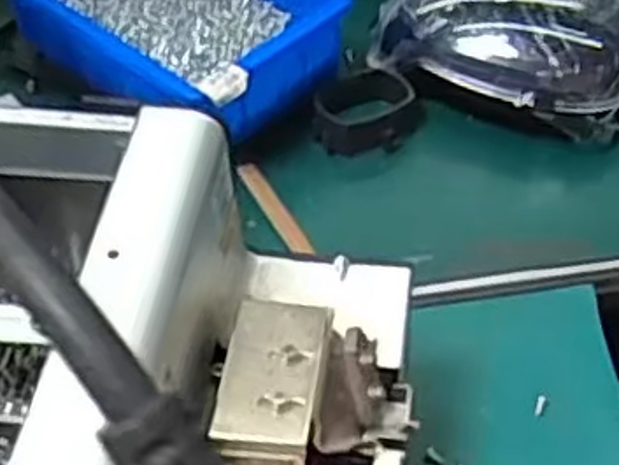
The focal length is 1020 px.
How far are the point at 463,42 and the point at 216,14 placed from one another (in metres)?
0.12

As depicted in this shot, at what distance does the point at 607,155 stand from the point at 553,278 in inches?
3.37

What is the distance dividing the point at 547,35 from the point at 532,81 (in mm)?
36

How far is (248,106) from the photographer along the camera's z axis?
462mm

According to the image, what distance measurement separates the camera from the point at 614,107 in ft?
1.54

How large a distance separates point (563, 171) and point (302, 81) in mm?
133

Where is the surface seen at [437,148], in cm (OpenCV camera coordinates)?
(6.2, -4.1, 49.4)

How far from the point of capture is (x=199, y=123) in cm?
29.5

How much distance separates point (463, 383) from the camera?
401 mm

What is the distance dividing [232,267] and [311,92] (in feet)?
0.56

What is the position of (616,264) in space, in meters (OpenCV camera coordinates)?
(0.135, 0.015, 0.439)

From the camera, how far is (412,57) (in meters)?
0.49

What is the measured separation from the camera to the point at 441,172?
1.601 ft

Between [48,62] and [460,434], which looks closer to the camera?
[460,434]

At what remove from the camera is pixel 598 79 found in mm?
467

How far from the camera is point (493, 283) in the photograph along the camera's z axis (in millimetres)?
435

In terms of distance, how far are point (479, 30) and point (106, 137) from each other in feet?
0.80

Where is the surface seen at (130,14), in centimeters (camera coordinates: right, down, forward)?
(-8.5, -10.5, 50.7)

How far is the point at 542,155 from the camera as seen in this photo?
0.49 meters
